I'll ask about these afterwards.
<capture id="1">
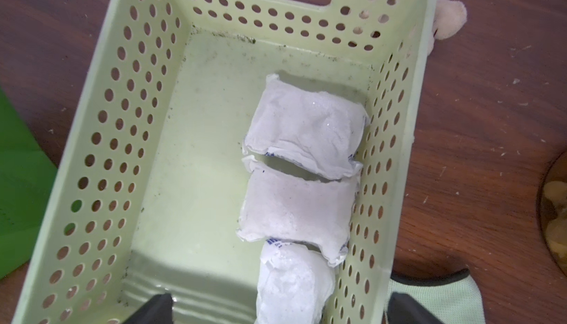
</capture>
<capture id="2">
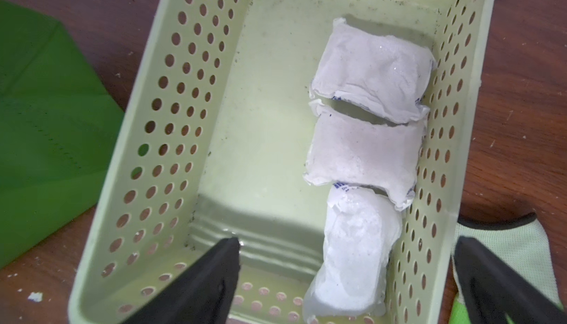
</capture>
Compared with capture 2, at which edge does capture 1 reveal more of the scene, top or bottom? top
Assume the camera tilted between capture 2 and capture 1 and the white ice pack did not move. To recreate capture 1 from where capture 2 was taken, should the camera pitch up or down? up
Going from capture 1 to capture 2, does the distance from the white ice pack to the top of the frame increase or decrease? decrease
